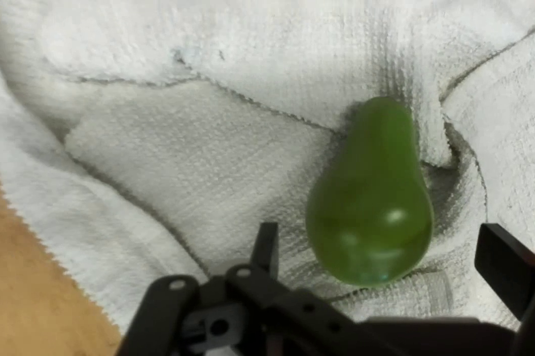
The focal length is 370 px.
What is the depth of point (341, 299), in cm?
21.8
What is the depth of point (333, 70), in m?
0.197
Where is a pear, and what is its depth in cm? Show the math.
Pixel: (370, 202)
Edge pixels: (307, 206), (426, 181)
Apparent size = √((426 − 307)² + (206 − 181)²) = 122 px
Real size ≈ 5.6 cm
Depth = focal length × real size ÷ apparent size = 370 × 5.6 ÷ 122 = 17.0 cm
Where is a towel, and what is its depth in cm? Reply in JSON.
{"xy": [185, 131], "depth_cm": 19.1}
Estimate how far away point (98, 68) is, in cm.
16.0
